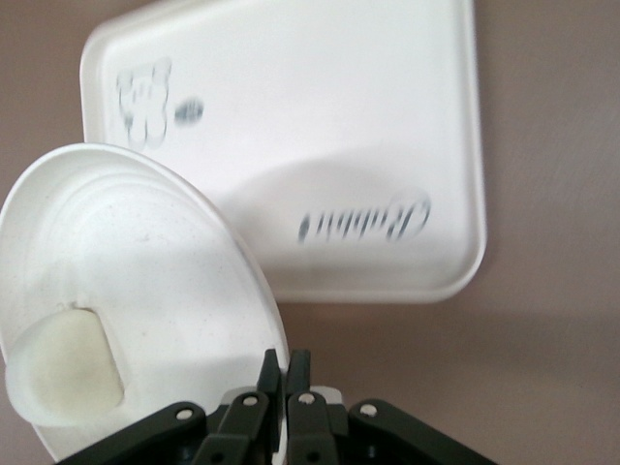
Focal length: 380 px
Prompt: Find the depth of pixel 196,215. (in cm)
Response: about 17.1 cm

